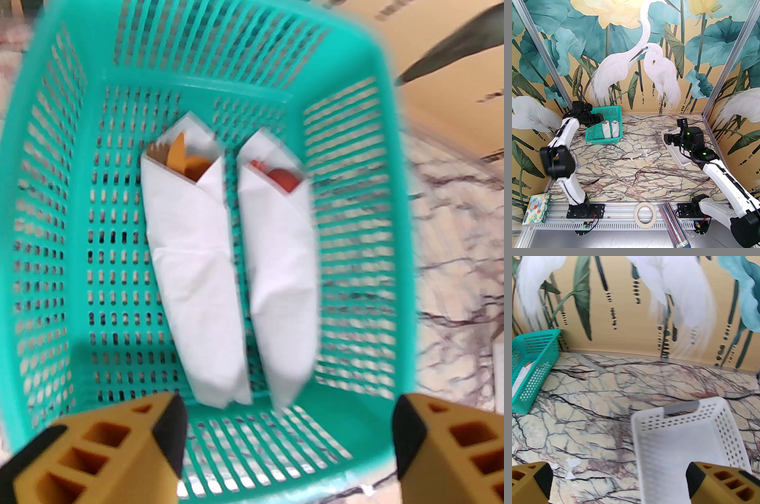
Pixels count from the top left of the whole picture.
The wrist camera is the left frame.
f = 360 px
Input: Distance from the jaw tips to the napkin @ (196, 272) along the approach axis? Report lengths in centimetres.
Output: 14.5cm
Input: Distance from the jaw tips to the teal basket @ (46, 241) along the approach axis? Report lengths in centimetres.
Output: 10.2cm
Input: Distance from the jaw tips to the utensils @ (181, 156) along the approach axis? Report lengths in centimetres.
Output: 19.0cm
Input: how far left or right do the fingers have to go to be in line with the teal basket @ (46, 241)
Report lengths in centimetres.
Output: 14.1cm to the left
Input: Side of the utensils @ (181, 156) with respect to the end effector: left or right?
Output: left
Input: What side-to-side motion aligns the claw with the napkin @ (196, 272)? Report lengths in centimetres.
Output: 5.5cm to the left
